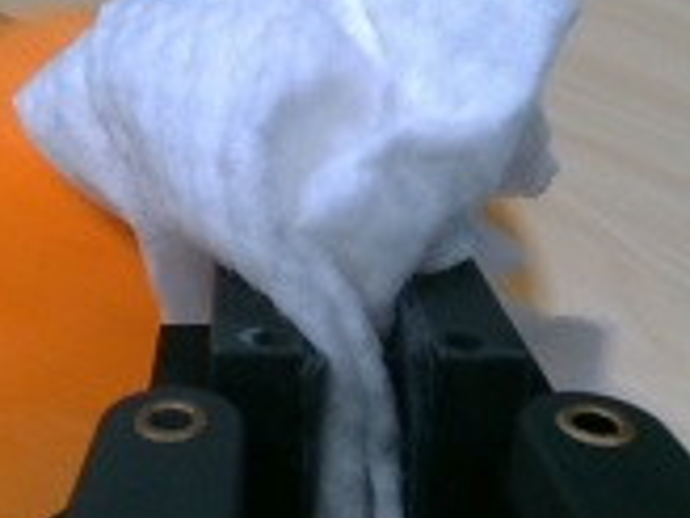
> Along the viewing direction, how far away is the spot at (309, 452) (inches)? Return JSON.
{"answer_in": 3.1}
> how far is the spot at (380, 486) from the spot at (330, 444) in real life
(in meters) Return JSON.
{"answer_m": 0.006}
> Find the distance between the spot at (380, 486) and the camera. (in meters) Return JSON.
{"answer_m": 0.084}
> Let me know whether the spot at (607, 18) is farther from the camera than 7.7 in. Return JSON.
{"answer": true}
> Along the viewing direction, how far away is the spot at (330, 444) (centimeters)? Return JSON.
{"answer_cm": 8.3}
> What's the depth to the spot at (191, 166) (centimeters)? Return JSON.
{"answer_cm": 8.4}
